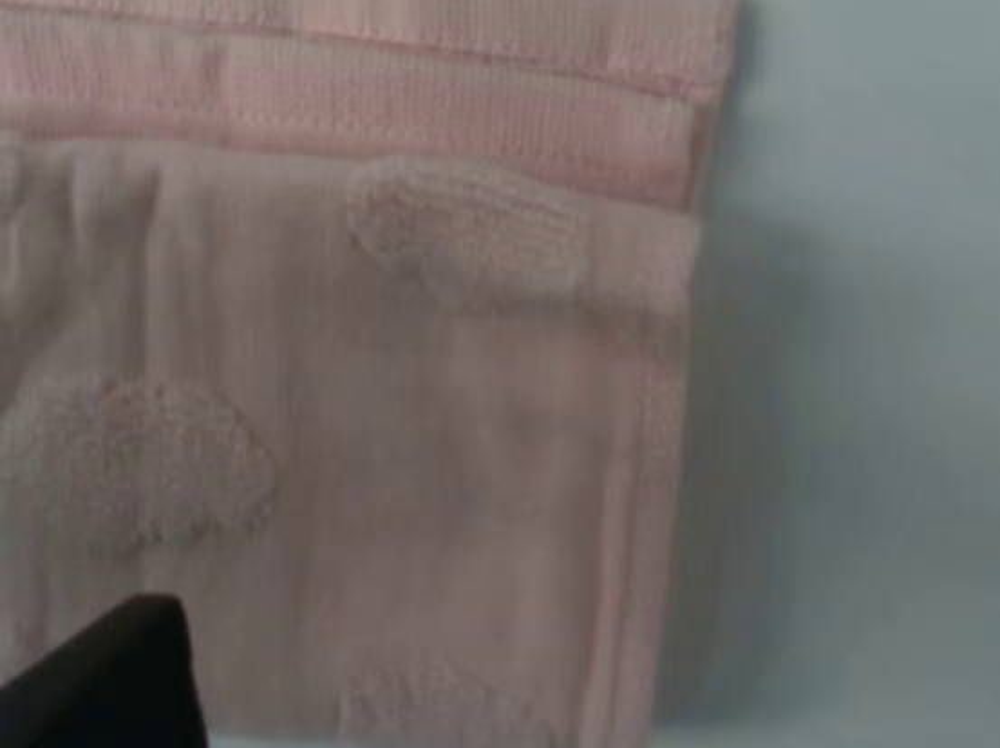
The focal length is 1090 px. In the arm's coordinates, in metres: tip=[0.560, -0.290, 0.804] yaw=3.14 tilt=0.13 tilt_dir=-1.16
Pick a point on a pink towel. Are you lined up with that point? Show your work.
Pink towel: at (351, 230)
Going straight down, the gripper lands at: (624, 447)
Offset right in the image ~ -0.042 m
Offset up in the image ~ 0.034 m
Image right, in the arm's axes = (cos(yaw), sin(yaw)) = (cos(3.14), sin(3.14)) = (-1.000, 0.002)
Image up, in the arm's axes = (-sin(yaw), cos(yaw)) = (-0.002, -1.000)
Move = offset right * image right + offset up * image up = -0.042 * (-1.000, 0.002) + 0.034 * (-0.002, -1.000) = (0.042, -0.034) m
Target = tip + move = (0.560, -0.290) + (0.042, -0.034) = (0.602, -0.324) m
Distance to move = sqrt(0.042**2 + (-0.034)**2) = 0.054 m
Lined up (within 0.02 m)? 0.054 >= 0.02, so no
